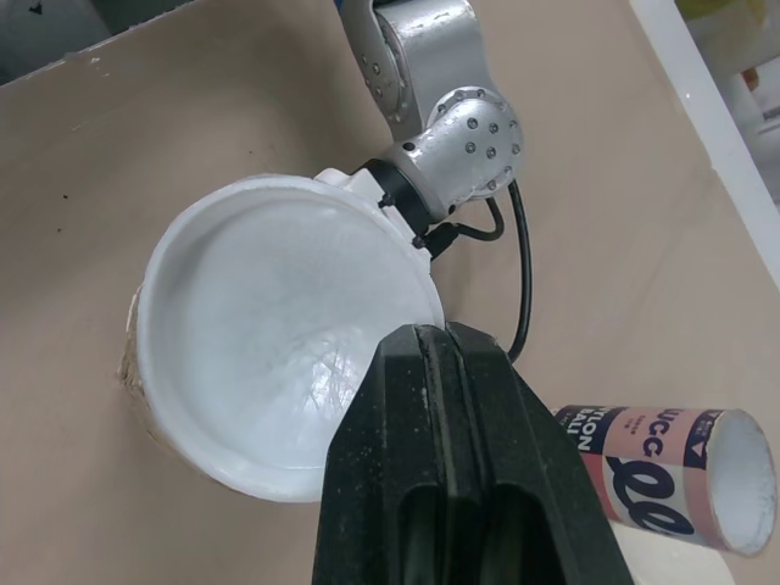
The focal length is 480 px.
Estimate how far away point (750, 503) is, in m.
0.227
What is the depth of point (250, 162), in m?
0.263
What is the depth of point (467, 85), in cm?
23.6
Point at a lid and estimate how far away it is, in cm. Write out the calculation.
Location: (277, 283)
Edges: (180, 450), (364, 196)
Span in pixels = √((364 − 180)² + (450 − 196)²) = 314 px
Real span ≈ 6.3 cm
Depth = focal length × real span / span in pixels = 480 × 6.3 / 314 = 9.6 cm
